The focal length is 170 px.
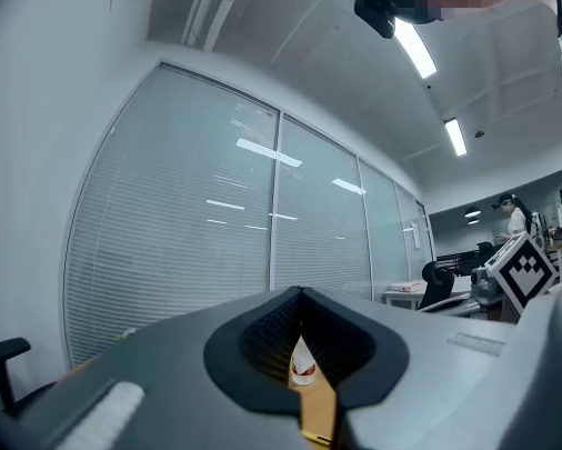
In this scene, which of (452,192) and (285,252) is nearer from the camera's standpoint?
(285,252)

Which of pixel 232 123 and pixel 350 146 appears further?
pixel 350 146

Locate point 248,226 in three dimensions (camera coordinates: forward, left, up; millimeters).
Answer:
(960, 188, -7)

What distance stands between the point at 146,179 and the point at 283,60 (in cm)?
193.8

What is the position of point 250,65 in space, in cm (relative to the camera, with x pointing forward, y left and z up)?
(115.8, 32.2, 146.1)

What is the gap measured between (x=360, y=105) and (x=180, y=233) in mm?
2912

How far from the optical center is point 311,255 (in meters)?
1.146

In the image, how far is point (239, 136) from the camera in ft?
3.346

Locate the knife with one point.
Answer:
[317,437]

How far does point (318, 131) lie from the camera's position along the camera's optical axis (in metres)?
1.430

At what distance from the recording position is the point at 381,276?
1567 mm

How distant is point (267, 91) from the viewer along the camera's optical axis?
1.213 meters

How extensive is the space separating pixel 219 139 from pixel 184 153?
23.5 centimetres

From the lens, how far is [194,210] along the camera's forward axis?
2.705 feet

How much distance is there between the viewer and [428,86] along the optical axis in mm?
1478

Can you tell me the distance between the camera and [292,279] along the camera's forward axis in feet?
3.397

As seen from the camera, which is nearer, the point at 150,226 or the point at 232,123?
the point at 150,226

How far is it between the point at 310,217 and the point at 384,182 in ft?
5.254
